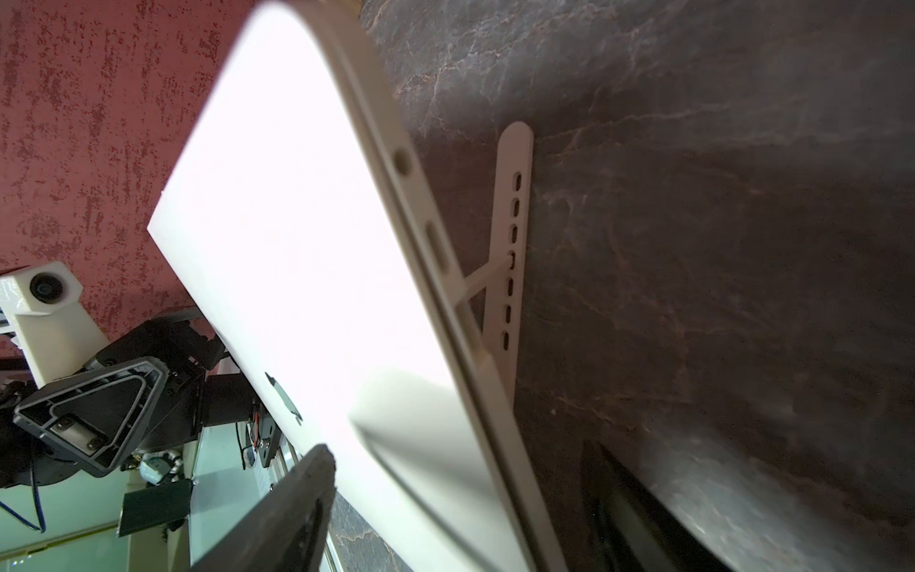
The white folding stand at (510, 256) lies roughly 11 cm from the fingertips.
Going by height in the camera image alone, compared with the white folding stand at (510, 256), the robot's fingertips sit lower.
